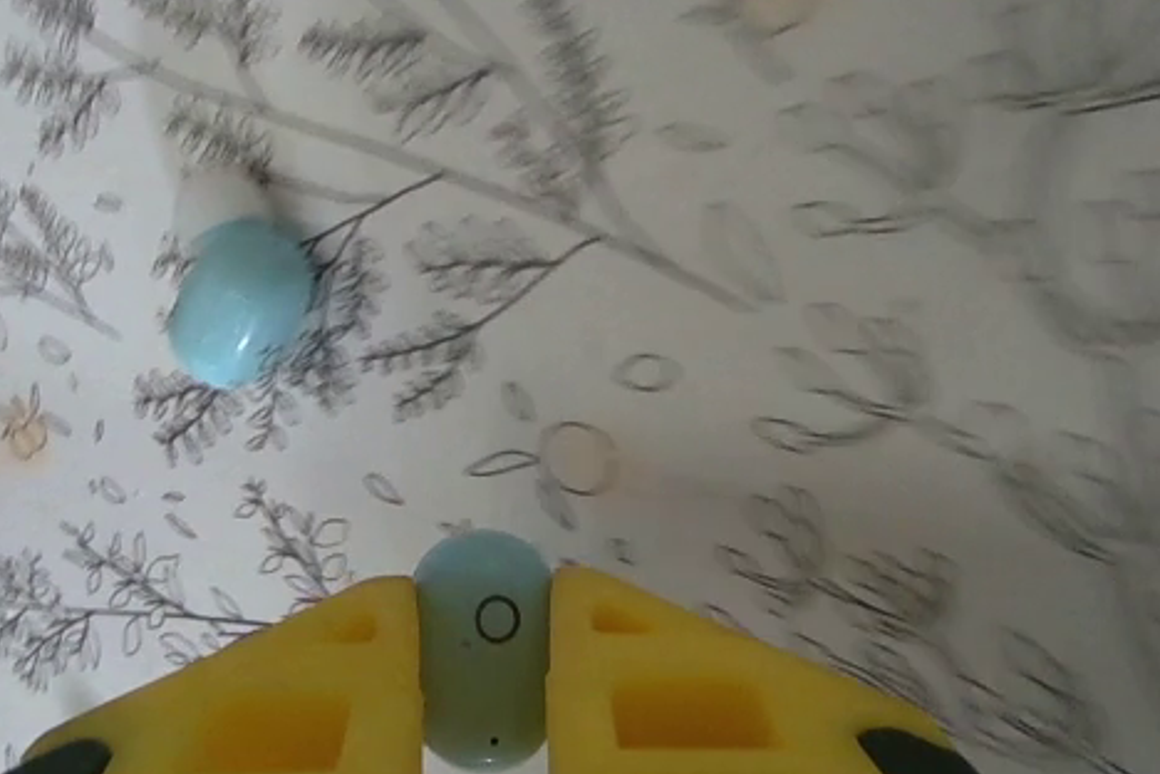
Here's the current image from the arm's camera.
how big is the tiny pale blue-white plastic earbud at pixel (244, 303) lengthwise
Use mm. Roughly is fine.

28 millimeters

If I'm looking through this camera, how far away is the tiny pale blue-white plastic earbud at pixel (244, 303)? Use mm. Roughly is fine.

116 millimeters

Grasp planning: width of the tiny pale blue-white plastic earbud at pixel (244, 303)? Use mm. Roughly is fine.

15 millimeters

